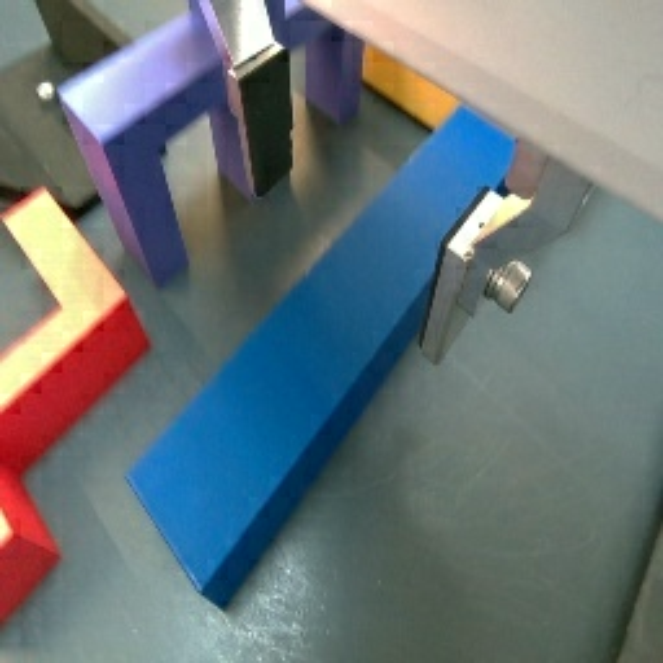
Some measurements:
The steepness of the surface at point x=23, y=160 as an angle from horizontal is 52°.
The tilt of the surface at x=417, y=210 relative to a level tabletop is 0°.
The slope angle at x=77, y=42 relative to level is 86°.
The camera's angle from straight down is 33°.
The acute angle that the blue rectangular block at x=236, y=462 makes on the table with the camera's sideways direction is 49°.
